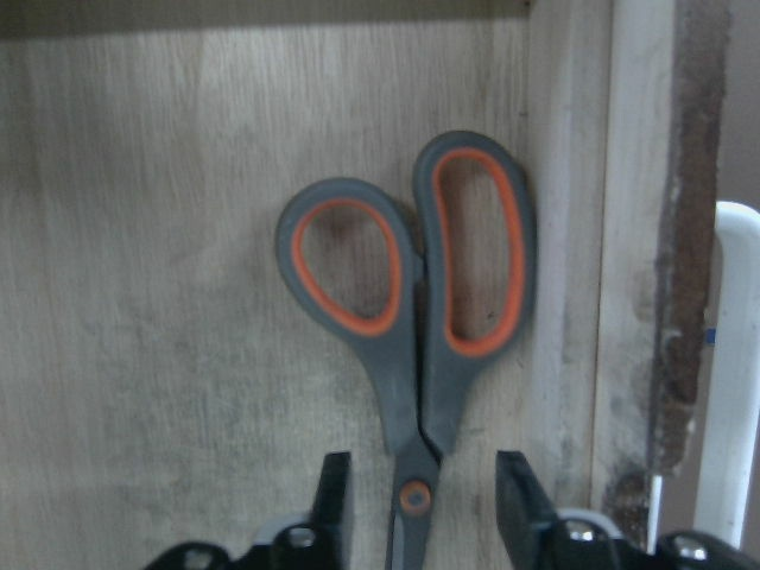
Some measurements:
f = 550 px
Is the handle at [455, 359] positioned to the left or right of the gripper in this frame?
right
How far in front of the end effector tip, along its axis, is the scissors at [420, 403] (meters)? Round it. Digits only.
0.03
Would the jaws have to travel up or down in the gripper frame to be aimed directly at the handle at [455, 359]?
up
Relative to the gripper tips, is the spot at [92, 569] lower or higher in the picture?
lower
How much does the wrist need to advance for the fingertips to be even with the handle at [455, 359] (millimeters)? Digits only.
25
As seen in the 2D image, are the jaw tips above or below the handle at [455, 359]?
below
